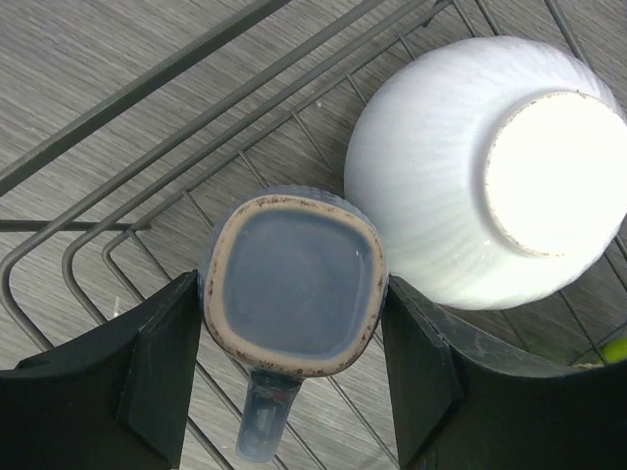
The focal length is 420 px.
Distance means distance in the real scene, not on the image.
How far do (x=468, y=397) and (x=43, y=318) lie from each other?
20.6 cm

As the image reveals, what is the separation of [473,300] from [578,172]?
0.057 m

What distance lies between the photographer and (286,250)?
11.1 centimetres

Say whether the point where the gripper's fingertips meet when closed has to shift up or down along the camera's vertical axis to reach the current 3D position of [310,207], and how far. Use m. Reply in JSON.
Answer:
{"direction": "up", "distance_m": 0.026}

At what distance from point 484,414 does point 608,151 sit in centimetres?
11.8

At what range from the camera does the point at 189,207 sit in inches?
8.21

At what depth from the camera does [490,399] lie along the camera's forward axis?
64 mm

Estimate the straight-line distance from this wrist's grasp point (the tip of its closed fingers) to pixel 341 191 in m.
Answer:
0.085

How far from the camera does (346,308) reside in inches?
4.46

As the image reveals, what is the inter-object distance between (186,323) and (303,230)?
0.155ft

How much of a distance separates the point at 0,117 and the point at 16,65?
0.084 feet

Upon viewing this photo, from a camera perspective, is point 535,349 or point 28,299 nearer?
point 28,299

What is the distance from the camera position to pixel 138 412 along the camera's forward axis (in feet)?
0.287

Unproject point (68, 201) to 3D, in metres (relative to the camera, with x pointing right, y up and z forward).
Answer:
(-0.119, 0.016, 0.199)

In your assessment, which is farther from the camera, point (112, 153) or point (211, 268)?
point (112, 153)

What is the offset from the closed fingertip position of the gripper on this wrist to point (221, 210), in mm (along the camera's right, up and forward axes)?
(-37, 31, 62)

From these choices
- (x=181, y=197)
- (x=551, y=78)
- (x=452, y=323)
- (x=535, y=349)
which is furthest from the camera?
(x=535, y=349)

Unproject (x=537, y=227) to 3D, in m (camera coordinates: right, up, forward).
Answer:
(0.073, 0.002, 0.141)

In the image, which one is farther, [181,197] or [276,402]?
[181,197]

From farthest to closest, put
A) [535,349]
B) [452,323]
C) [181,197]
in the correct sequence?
1. [535,349]
2. [181,197]
3. [452,323]

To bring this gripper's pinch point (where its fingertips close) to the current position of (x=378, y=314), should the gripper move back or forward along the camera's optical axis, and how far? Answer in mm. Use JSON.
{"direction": "back", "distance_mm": 32}

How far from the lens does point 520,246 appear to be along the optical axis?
14.1 cm

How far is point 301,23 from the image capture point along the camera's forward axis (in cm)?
20.9

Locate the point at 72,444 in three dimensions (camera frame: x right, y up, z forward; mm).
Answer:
(-37, -32, 63)

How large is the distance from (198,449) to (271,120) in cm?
17.7

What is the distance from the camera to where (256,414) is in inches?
4.90

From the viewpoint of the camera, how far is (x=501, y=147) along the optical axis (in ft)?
0.444
